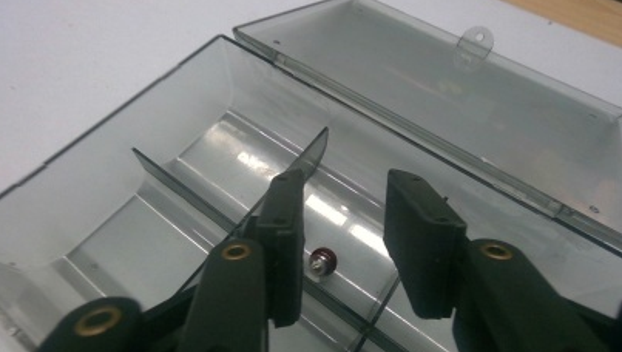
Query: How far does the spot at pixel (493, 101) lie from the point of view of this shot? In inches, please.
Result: 7.8
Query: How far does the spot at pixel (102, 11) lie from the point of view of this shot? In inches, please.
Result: 8.9
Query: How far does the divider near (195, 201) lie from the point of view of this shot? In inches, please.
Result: 5.9
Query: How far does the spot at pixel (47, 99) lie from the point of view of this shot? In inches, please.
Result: 7.3
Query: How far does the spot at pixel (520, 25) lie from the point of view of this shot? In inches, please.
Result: 9.3
